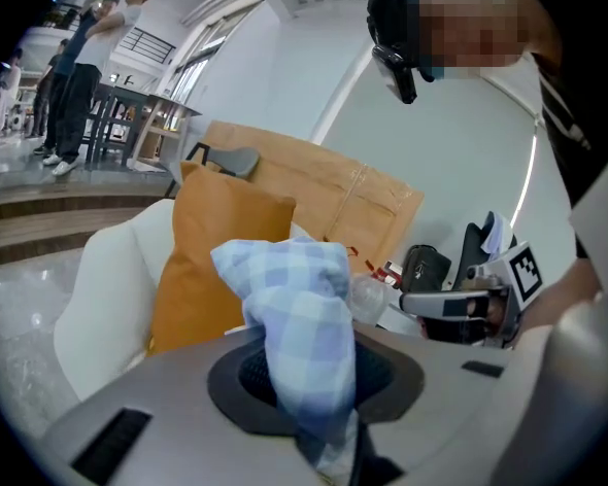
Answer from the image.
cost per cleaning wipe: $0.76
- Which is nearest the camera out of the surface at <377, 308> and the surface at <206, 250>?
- The surface at <206, 250>, I think.
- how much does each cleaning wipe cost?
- $0.76 each
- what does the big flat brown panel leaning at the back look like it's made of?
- looks like cardboard
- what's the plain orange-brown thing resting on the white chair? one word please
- cushion
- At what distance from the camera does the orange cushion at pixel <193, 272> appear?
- Close to 272 mm.
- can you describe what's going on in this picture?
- a gripper is holding a blue and white checkered cloth in an indoor space, with a white chair and an orange-brown cushion behind it. a person on the right has gear on their head and a device with a black and white marker near their hand. a few other people are standing in the background on the left.
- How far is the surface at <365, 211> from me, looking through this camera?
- Roughly 884 mm.
